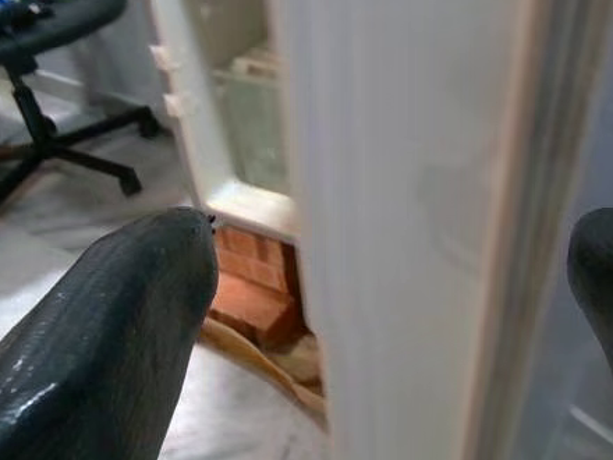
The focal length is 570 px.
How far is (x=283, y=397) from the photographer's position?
0.97 metres

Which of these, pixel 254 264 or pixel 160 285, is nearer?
pixel 160 285

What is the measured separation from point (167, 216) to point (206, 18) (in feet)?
2.83

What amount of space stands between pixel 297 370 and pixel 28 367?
0.96m

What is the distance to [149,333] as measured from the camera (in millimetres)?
75

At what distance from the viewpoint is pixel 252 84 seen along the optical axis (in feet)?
2.94

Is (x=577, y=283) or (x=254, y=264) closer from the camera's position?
(x=577, y=283)

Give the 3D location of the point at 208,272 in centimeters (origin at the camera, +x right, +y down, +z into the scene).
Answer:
(-1.7, 0.7, 10.1)

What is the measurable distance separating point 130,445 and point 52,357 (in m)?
0.02

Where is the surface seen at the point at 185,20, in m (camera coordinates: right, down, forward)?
(-0.178, -0.312, 0.849)

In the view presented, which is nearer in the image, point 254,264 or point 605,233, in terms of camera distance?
point 605,233

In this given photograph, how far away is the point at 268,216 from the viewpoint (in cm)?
97.0

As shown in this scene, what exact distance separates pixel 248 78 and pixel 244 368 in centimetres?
49.7

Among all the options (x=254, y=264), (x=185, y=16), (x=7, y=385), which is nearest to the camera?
(x=7, y=385)

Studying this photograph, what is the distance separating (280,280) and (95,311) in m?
0.98

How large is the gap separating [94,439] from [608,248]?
7.4 centimetres

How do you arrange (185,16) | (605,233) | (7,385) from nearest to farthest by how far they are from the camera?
(7,385), (605,233), (185,16)

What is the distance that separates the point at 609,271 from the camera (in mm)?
83

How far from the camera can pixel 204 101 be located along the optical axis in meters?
0.93

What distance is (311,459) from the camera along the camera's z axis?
0.89m

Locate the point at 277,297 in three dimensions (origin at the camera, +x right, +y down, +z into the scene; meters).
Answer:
(-0.051, 0.123, 1.054)

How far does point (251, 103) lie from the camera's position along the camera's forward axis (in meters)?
0.92

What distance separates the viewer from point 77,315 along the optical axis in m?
0.07
